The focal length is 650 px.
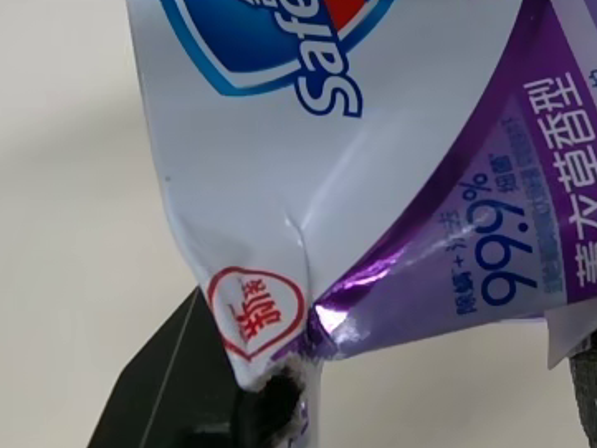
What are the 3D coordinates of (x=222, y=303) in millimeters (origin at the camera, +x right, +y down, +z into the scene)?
(-7, 8, 65)

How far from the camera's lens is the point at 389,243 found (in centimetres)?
6.5

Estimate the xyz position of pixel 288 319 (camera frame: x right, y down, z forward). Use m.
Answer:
(-0.001, 0.009, 0.064)

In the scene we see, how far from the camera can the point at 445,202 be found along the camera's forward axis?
65 millimetres

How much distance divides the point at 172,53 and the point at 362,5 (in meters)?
0.023

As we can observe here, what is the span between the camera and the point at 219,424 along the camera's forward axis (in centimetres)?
6.4

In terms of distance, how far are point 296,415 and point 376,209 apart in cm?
2.5

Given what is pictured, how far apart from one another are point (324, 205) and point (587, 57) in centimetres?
3.4

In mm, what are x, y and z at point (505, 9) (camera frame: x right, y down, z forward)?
(24, -25, 73)

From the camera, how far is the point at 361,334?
64 millimetres

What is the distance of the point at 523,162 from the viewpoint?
0.065 m

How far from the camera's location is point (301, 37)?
75 millimetres

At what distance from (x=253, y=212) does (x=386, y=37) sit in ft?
0.087

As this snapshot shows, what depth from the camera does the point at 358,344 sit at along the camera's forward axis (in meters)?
0.065

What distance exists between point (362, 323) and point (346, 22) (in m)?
0.036

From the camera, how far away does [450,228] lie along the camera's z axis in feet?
0.210

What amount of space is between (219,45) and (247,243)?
25 millimetres

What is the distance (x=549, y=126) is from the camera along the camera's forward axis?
66mm
